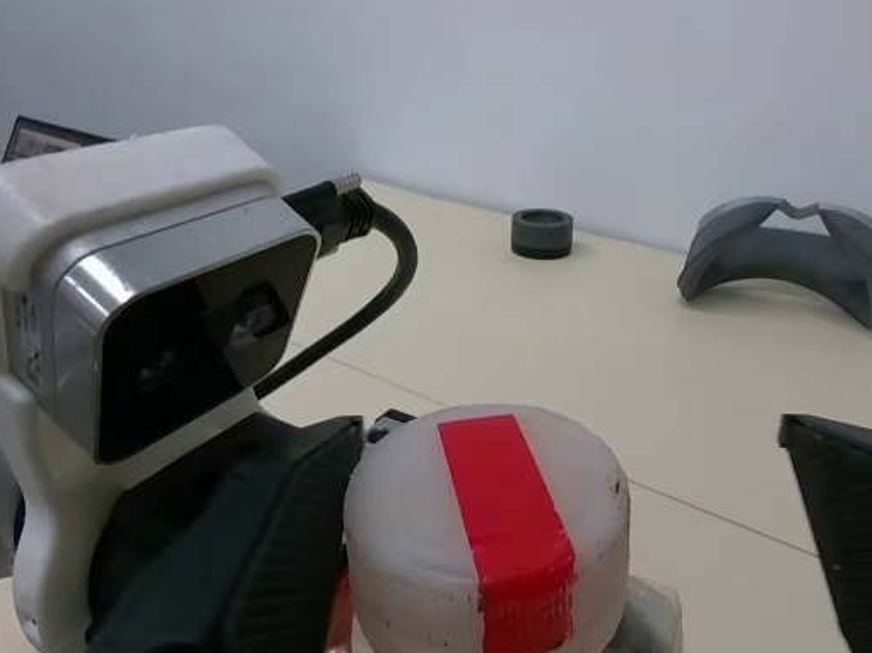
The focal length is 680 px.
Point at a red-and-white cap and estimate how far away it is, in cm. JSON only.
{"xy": [488, 510], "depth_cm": 8.7}
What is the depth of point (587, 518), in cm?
8.8
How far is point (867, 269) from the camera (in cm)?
52.4
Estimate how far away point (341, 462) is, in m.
0.094
